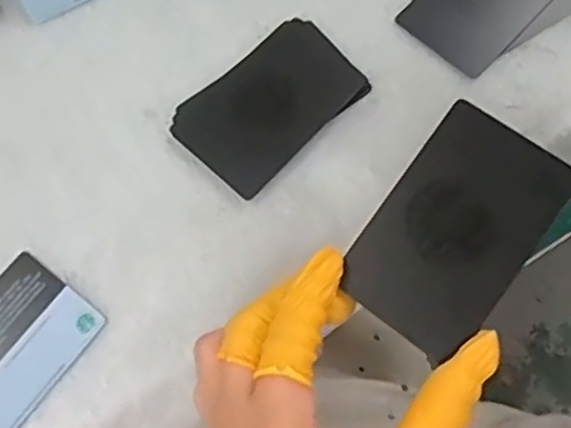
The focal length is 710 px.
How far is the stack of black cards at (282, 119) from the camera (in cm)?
35.4
